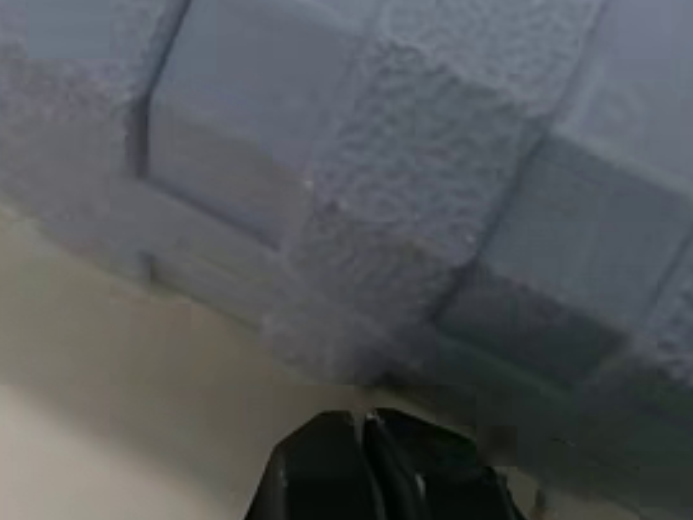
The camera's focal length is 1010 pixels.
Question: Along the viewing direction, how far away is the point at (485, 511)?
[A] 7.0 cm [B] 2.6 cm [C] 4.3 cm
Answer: A

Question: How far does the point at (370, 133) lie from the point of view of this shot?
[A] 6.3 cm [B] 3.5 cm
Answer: A

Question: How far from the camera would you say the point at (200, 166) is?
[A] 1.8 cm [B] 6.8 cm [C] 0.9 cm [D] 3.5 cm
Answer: B

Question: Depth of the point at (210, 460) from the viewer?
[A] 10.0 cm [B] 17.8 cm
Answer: A

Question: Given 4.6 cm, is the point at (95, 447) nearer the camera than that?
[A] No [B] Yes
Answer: A

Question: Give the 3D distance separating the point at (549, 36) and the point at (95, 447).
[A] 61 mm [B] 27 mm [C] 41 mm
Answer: A

